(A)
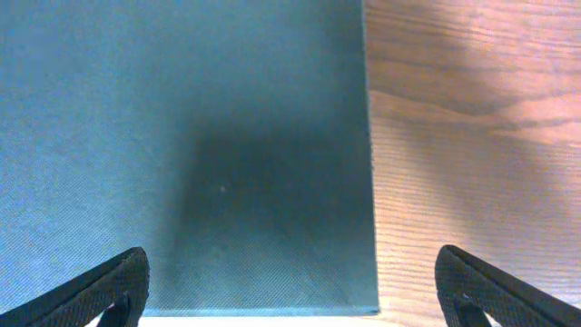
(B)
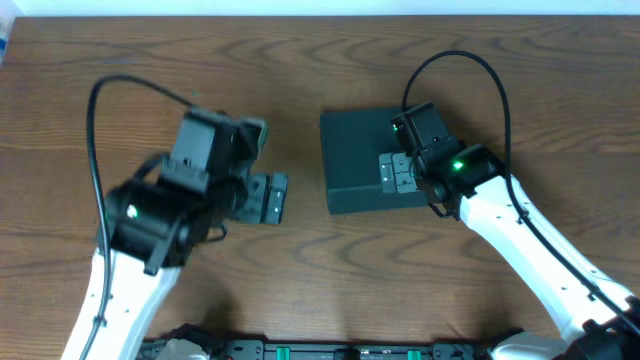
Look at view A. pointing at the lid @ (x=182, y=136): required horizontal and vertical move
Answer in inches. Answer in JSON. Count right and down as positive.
{"right_in": -2.0, "down_in": -1.0}
